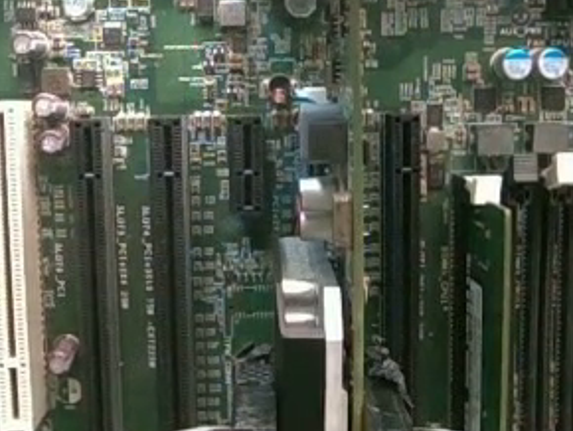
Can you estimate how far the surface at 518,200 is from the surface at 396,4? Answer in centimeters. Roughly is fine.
6 cm
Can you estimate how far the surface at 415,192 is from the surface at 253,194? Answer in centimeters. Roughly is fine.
4 cm
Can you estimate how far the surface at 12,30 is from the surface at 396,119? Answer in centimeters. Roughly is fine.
10 cm
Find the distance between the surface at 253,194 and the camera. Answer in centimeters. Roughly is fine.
21 cm
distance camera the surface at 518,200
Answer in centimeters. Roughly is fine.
21 cm
